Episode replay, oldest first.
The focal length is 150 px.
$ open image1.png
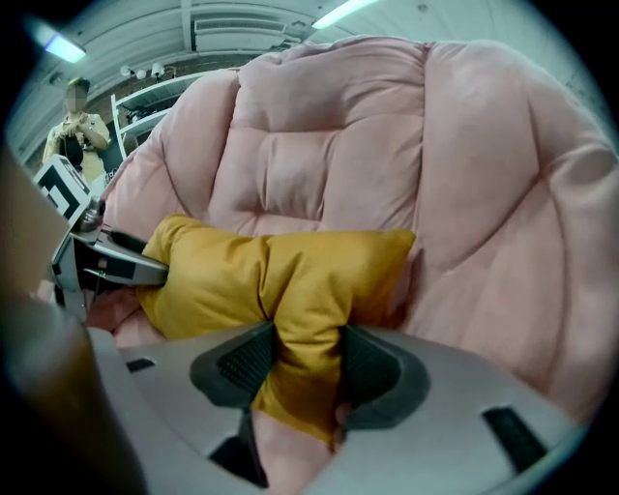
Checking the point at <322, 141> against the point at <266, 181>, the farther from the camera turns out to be the point at <266, 181>.
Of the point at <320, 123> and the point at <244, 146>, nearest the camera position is the point at <320, 123>.
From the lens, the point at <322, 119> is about 172 mm away.
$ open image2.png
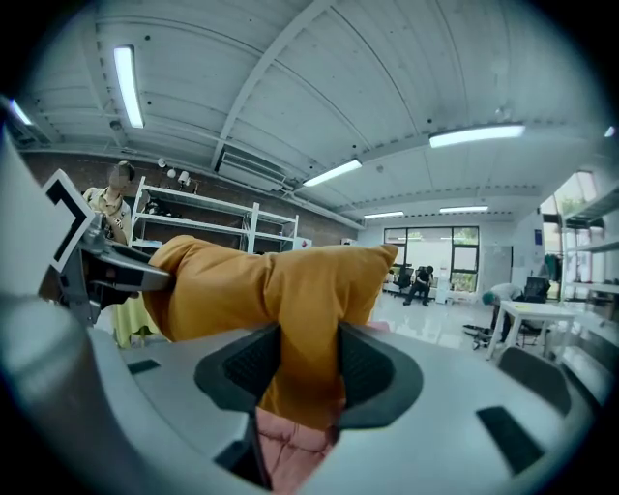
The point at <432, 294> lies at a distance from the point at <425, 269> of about 942 mm.
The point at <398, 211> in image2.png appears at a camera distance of 3568 mm.
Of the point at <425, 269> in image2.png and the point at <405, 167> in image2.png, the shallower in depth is the point at <405, 167> in image2.png.
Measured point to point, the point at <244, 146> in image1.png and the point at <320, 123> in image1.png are 134 mm apart.
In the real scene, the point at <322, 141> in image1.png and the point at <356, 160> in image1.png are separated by 67 mm, point to point.
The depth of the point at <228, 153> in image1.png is 219 mm.
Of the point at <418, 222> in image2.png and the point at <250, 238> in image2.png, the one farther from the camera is the point at <418, 222> in image2.png.
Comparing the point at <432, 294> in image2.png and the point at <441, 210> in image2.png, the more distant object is the point at <432, 294> in image2.png.
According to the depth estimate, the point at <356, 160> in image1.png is 156 mm from the camera.
